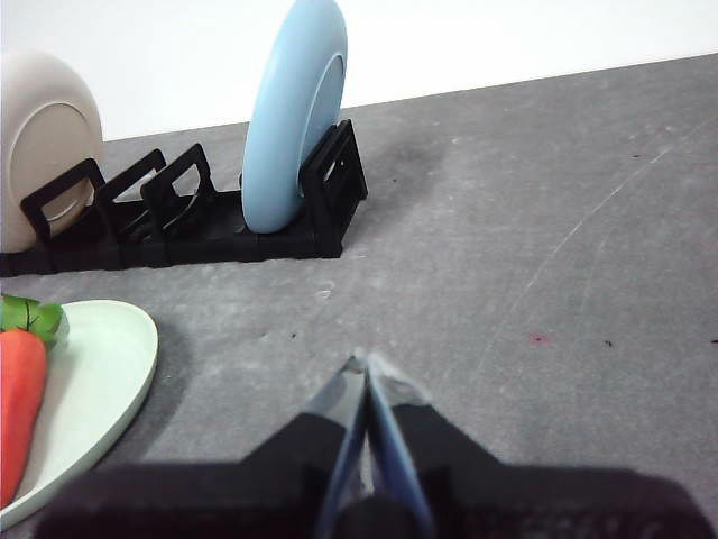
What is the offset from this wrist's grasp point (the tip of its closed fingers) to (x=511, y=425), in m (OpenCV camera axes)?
(0.071, 0.052, 0.118)

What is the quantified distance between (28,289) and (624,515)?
21.75 inches

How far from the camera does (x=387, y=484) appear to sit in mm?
99

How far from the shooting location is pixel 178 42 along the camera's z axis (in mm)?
768

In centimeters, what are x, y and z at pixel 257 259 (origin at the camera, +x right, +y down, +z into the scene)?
(-9.6, -0.7, 44.0)

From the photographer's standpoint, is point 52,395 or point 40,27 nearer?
point 52,395

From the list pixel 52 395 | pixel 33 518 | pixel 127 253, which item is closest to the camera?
pixel 33 518

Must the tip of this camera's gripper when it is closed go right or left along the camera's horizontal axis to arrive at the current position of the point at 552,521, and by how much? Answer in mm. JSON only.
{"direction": "right", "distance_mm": 20}

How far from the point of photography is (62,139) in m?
0.487

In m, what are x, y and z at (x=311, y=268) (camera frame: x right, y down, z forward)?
(-0.046, 0.001, 0.411)

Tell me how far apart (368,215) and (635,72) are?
0.414 meters

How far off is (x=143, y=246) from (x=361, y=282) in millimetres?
216

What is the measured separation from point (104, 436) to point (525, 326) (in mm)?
248

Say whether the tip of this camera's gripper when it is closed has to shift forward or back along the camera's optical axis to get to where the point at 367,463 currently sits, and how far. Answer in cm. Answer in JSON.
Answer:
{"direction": "forward", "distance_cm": 11.2}

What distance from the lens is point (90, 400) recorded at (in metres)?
0.328

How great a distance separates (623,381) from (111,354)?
32.9 cm

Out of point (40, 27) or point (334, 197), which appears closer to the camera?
point (334, 197)

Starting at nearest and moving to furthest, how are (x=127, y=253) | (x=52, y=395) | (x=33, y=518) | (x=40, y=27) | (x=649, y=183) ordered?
1. (x=33, y=518)
2. (x=52, y=395)
3. (x=649, y=183)
4. (x=127, y=253)
5. (x=40, y=27)

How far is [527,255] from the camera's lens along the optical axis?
364mm

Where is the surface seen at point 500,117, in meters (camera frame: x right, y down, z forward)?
(0.157, -0.178, 0.601)

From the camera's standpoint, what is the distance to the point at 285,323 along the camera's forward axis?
35.7 centimetres

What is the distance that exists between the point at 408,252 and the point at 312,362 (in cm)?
12.9

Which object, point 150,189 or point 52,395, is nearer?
point 52,395

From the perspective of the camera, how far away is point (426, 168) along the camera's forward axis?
527 millimetres

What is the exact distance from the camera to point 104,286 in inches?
17.99

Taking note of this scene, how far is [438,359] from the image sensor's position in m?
0.298

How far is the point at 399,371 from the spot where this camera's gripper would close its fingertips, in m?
0.167
